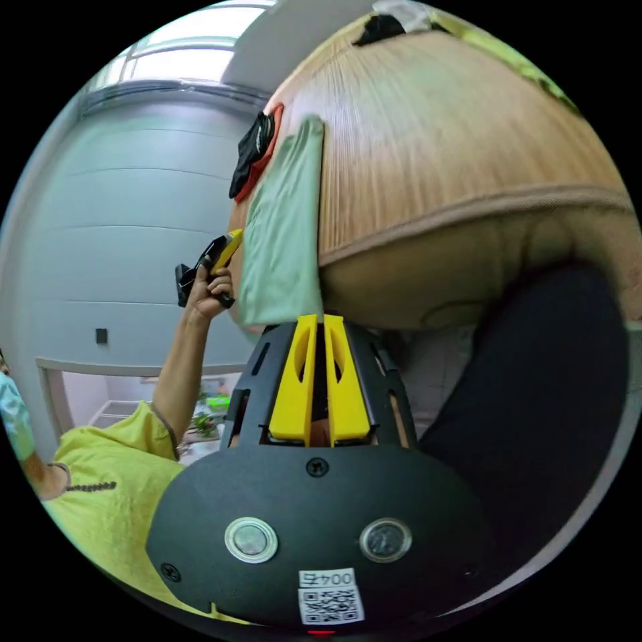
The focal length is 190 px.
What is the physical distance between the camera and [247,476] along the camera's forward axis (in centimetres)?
4.2

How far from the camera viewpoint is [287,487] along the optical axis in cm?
4.0

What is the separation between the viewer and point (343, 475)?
43 millimetres

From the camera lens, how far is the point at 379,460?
46 millimetres

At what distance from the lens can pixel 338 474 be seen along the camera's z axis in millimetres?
43

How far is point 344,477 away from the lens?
0.043 m

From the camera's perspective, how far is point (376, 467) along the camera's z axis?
4.4 centimetres
